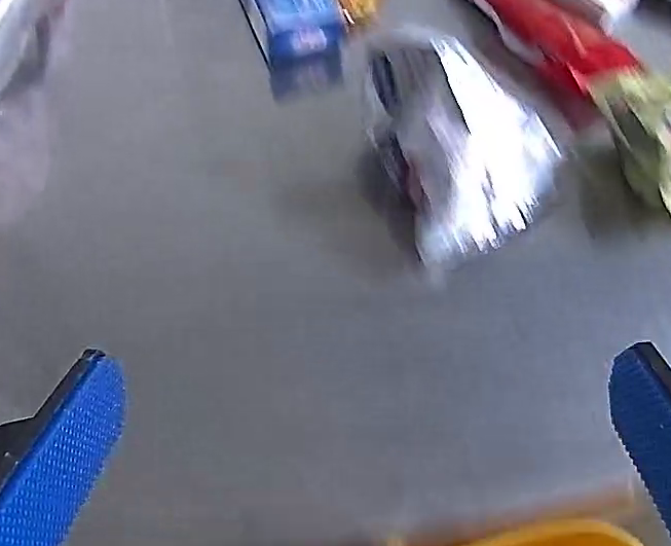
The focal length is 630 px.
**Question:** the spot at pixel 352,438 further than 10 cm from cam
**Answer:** Yes.

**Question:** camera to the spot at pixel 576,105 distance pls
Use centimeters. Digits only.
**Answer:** 29.7

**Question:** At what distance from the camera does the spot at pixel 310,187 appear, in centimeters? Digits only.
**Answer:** 27.0

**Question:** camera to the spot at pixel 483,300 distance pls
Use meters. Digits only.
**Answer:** 0.240

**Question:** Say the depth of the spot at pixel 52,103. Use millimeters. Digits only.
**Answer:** 299

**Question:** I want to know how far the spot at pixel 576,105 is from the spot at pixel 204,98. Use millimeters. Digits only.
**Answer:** 189

